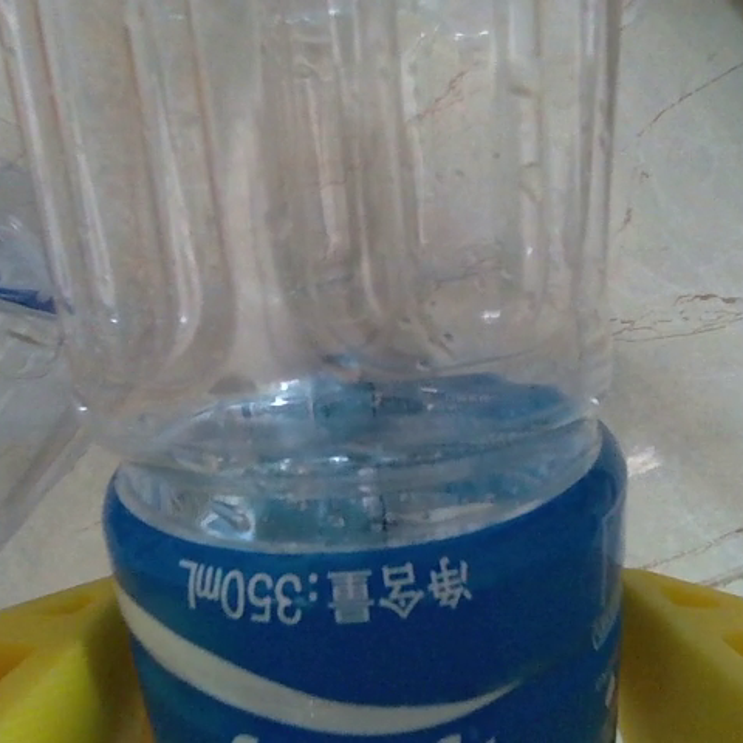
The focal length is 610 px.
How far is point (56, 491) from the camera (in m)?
0.122
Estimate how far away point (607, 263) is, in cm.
10.2
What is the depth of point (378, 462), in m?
0.068
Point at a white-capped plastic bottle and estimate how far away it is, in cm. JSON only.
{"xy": [327, 209], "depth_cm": 10.1}
